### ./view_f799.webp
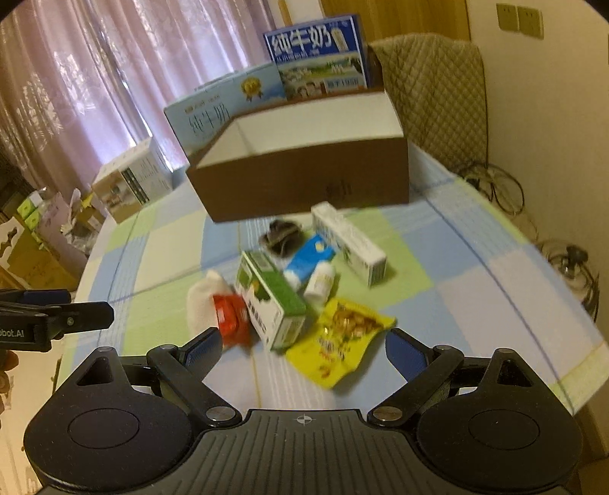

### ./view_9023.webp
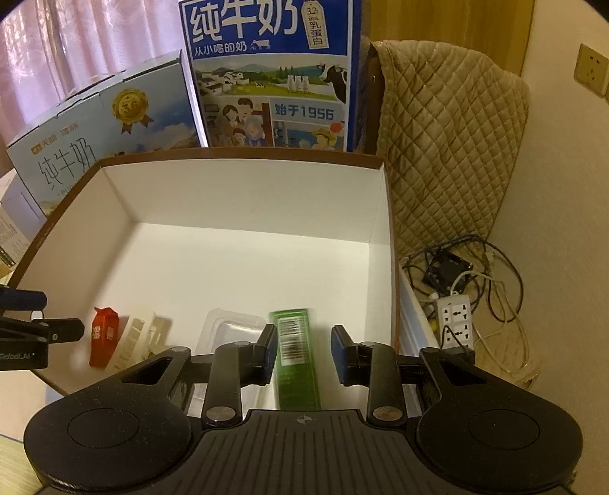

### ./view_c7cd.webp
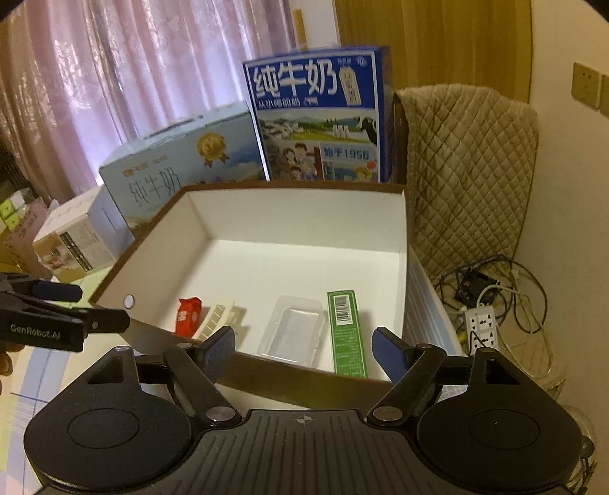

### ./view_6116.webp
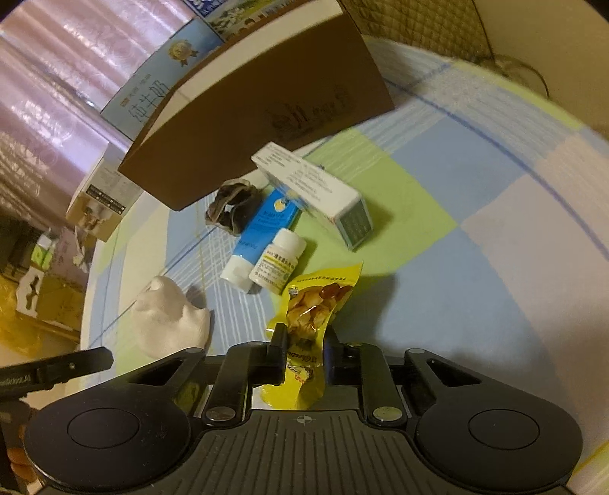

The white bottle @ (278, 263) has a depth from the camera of 8.5 inches.
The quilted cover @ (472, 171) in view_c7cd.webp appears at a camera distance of 21.5 inches.
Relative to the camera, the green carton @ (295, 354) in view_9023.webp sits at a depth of 7.7 inches.
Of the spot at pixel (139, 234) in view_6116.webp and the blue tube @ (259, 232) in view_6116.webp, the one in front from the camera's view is the blue tube @ (259, 232) in view_6116.webp.
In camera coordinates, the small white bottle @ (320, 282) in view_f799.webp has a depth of 12.9 inches.
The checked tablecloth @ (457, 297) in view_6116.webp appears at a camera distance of 6.1 inches.
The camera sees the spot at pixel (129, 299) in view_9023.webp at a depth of 11.5 inches.
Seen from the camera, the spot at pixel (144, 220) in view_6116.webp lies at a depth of 19.1 inches.
